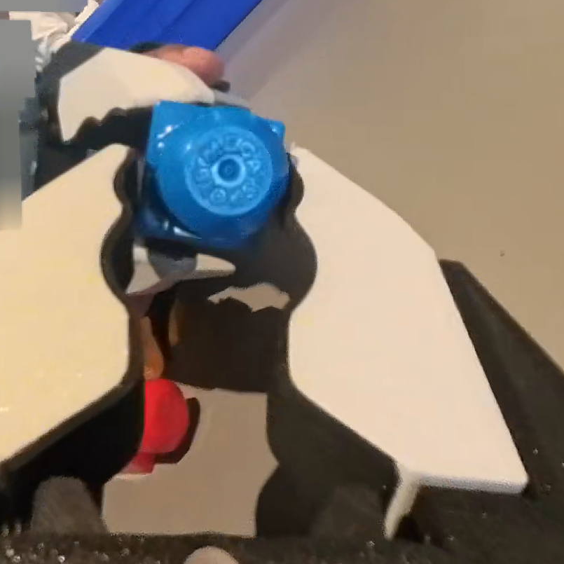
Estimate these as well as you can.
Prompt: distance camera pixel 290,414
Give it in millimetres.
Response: 76mm

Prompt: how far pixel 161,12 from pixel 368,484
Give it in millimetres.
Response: 541mm

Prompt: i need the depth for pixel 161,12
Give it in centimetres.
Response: 50.8cm

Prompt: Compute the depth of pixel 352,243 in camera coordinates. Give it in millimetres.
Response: 96mm

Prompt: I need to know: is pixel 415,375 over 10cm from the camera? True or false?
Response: false

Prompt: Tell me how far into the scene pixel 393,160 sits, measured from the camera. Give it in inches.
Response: 9.9in

